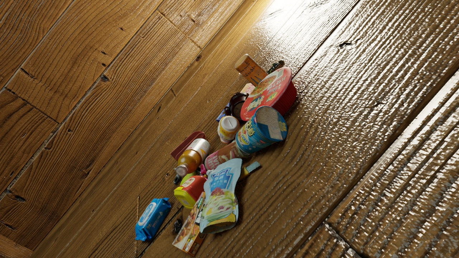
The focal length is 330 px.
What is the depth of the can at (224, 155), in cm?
91.4
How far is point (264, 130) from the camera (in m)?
0.777
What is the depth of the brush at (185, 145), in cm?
122.5
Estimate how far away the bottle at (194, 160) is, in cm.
105.8
